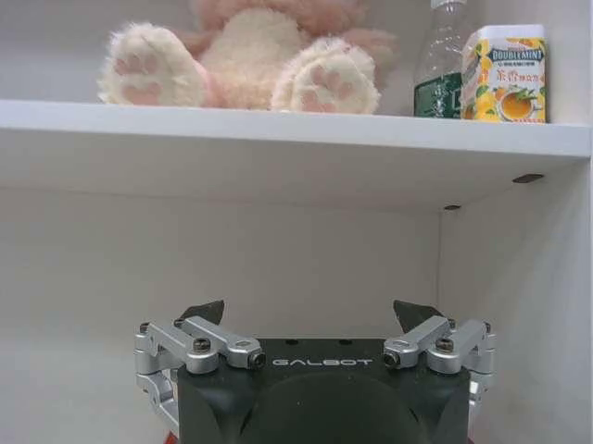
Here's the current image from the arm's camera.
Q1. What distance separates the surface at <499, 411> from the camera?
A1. 27 cm.

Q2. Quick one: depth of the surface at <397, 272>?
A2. 42 cm.

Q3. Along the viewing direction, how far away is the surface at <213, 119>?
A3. 21 cm.

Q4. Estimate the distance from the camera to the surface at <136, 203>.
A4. 44 cm.

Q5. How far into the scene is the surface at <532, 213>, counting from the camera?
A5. 24 cm.

